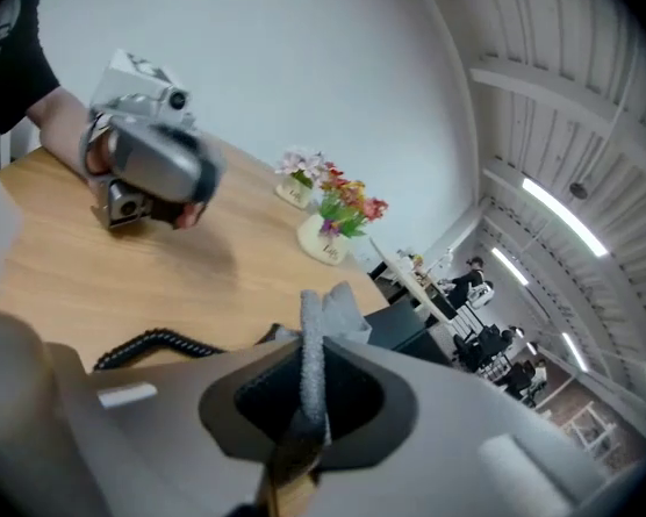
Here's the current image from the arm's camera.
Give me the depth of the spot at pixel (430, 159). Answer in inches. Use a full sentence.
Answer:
The range from the camera to the spot at pixel (430, 159) is 68.7 inches.
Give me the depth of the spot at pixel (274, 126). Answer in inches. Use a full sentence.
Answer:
The range from the camera to the spot at pixel (274, 126) is 38.8 inches.
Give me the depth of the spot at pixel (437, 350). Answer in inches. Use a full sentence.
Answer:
The range from the camera to the spot at pixel (437, 350) is 7.0 inches.
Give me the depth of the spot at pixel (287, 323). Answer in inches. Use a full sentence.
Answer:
The range from the camera to the spot at pixel (287, 323) is 8.0 inches.
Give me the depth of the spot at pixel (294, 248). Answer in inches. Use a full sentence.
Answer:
The range from the camera to the spot at pixel (294, 248) is 14.2 inches.
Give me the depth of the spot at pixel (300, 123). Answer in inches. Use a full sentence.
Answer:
The range from the camera to the spot at pixel (300, 123) is 40.9 inches.
